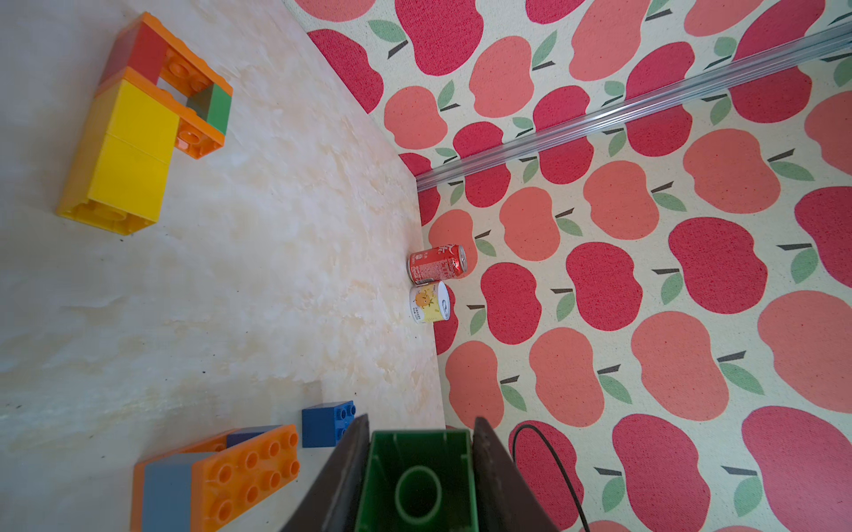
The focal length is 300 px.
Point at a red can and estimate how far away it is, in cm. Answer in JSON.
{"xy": [439, 263], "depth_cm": 60.0}
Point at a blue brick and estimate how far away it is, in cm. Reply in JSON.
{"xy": [326, 420], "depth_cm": 27.6}
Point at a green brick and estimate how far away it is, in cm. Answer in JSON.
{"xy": [211, 102], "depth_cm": 23.2}
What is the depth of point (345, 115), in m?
0.509
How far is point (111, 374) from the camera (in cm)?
16.9
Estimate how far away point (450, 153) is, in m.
0.820
